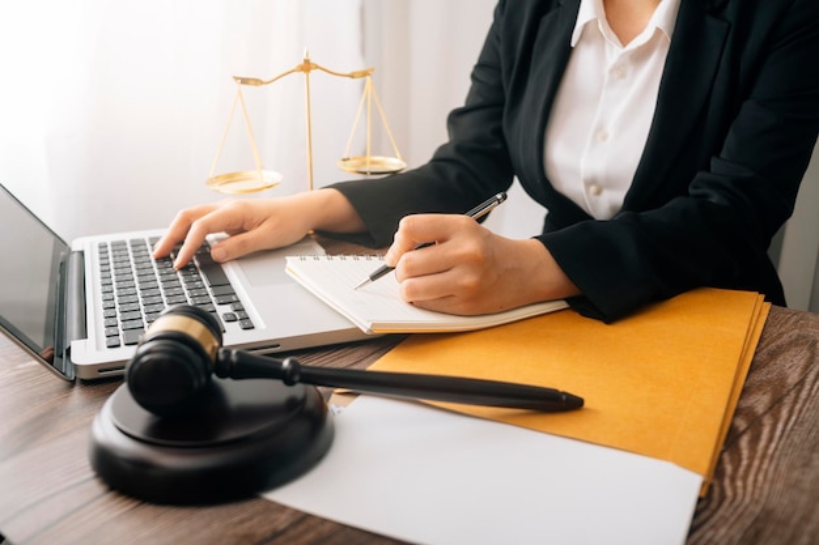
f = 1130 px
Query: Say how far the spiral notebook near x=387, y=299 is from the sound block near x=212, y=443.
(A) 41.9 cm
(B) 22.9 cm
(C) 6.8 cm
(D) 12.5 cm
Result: B
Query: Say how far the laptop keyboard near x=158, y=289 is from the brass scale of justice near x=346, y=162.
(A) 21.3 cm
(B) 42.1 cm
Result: B
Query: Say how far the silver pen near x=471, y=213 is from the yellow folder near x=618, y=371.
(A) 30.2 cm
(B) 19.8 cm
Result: B
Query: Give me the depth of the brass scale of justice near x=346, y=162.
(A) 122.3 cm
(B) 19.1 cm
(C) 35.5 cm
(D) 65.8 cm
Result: A
